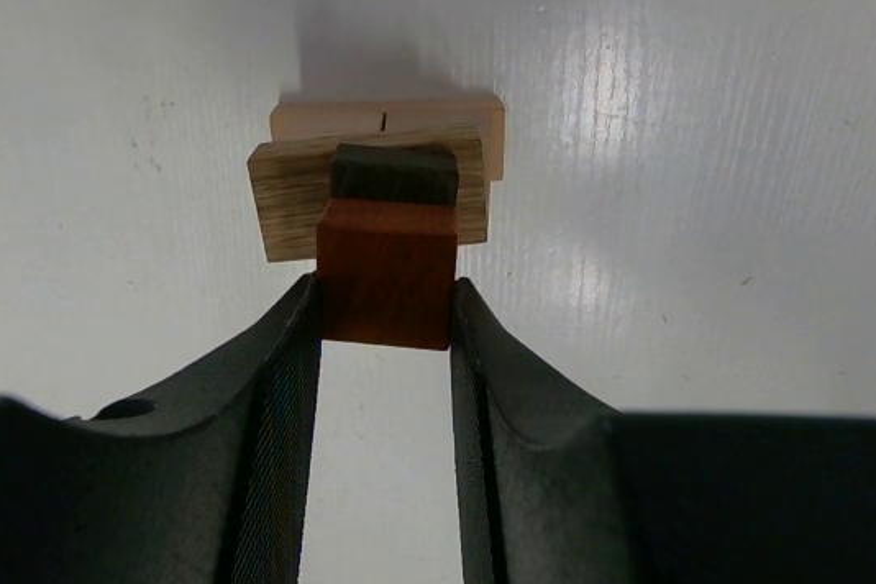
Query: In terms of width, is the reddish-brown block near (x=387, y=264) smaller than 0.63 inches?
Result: no
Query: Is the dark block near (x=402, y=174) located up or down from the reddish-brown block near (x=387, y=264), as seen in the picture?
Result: up
